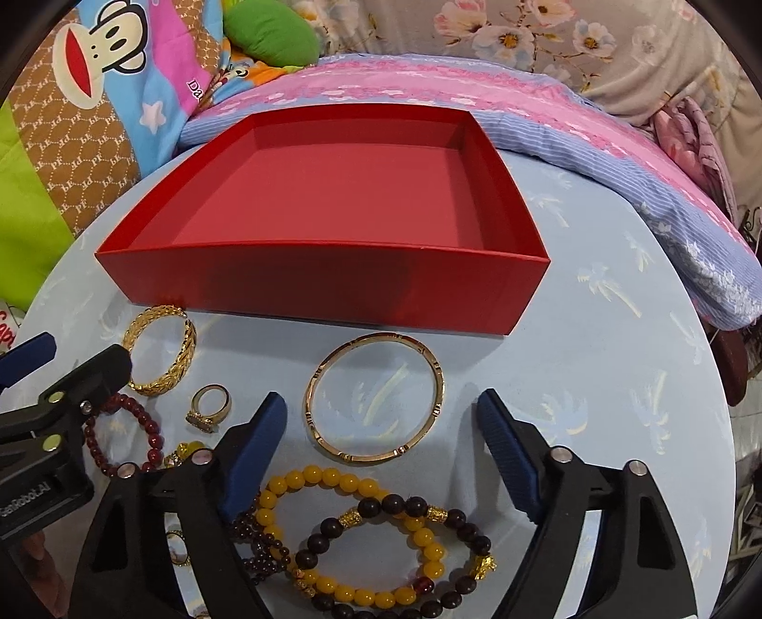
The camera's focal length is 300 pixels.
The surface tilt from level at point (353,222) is 2°.
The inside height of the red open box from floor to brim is 51 mm.
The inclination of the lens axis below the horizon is 53°.
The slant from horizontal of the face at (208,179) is 89°.
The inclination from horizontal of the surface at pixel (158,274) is 88°.
